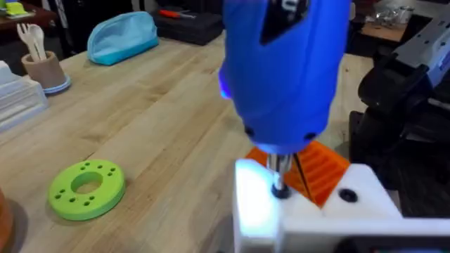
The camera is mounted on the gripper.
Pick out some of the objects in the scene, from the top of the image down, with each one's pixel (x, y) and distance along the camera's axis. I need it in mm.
orange pliers: [164, 13], 810 mm
black case: [200, 30], 768 mm
wooden fork: [23, 33], 498 mm
blue pouch: [117, 39], 655 mm
brown cup: [48, 72], 500 mm
white coaster: [53, 90], 512 mm
green ring: [69, 204], 301 mm

